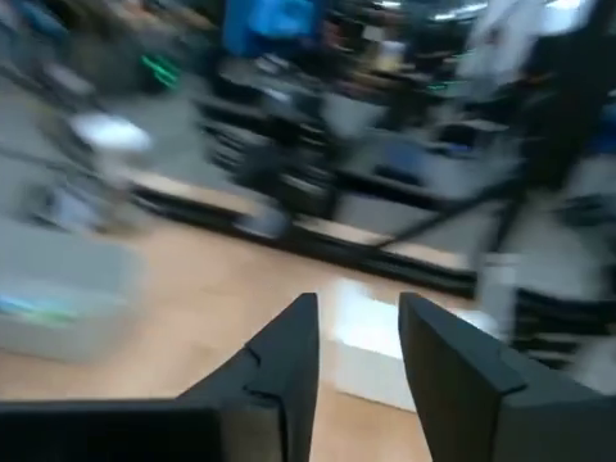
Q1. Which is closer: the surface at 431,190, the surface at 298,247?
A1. the surface at 298,247

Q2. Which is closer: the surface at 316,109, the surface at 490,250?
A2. the surface at 316,109

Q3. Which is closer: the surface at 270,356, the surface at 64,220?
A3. the surface at 270,356

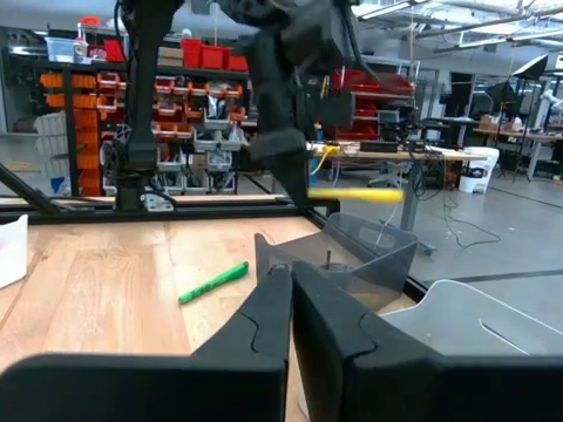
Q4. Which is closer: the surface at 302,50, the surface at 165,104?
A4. the surface at 302,50

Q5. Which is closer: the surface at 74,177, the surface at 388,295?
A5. the surface at 388,295

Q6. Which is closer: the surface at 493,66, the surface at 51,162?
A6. the surface at 51,162

